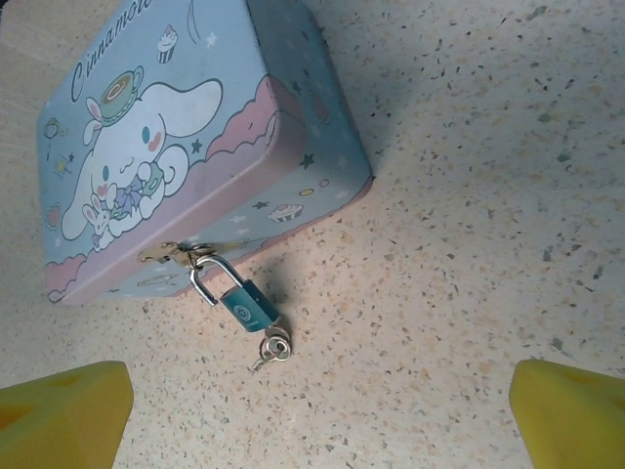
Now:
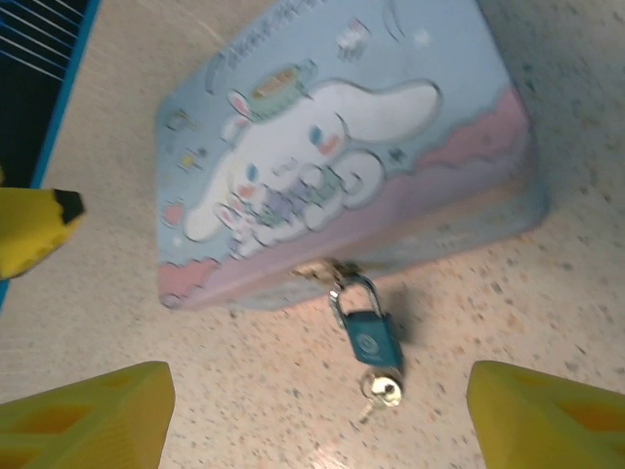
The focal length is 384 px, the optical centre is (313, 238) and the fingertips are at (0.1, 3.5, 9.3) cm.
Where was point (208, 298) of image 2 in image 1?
[82, 289]
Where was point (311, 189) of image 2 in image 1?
[143, 183]
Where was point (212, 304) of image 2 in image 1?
[96, 296]
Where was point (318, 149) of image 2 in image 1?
[148, 146]
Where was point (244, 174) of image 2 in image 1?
[100, 175]
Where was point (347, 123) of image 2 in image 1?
[165, 122]
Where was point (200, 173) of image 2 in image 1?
[70, 177]
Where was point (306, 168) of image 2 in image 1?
[140, 165]
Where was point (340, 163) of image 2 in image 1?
[162, 158]
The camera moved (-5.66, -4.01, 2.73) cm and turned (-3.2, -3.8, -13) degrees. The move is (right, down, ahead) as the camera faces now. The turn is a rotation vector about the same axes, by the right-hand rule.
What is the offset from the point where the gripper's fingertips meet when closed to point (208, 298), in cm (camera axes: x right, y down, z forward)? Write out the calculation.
In image 1: (82, 289)
Lens distortion: small
Without the rotation = (82, 289) rotated by (3.2, 3.8, 13) degrees = (113, 218)
Disparity in x = 113 − 208 = -95 px
Pixels from centre = 113 − 313 = -200 px
Depth = (focal length × move right − pixels from centre × move ahead) / disparity = (384 × (-5.66) − (-200) × 2.73) / (-95) = (-2173.44 − (-546)) / (-95) = -1627.44 / (-95) = 17.1 cm
Right of the camera = (x − centre x) × depth / focal length = (208 − 313) × 17.1 / 384 = -4.7 cm
Down from the camera = (y − centre y) × depth / focal length = (298 − 238) × 17.1 / 384 = 2.7 cm
Offset = (right, down, depth) − fingertips = (-4.7, 2.7, 17.1) − (0.1, 3.5, 9.3) = (-4.8, -0.8, 7.8) cm
Between the fingers? no
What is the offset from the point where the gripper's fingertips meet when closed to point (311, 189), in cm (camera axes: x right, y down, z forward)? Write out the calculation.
In image 1: (143, 183)
Lens distortion: small
Without the rotation = (143, 183) rotated by (3.2, 3.8, 13) degrees = (189, 129)
Disparity in x = 189 − 311 = -122 px
Pixels from centre = 189 − 313 = -124 px
Depth = (focal length × move right − pixels from centre × move ahead) / disparity = (384 × (-5.66) − (-124) × 2.73) / (-122) = (-2173.44 − (-338.52)) / (-122) = -1834.92 / (-122) = 15.0 cm
Right of the camera = (x − centre x) × depth / focal length = (311 − 313) × 15.0 / 384 = -0.1 cm
Down from the camera = (y − centre y) × depth / focal length = (189 − 238) × 15.0 / 384 = -1.9 cm
Offset = (right, down, depth) − fingertips = (-0.1, -1.9, 15.0) − (0.1, 3.5, 9.3) = (-0.2, -5.4, 5.7) cm
Between the fingers? no
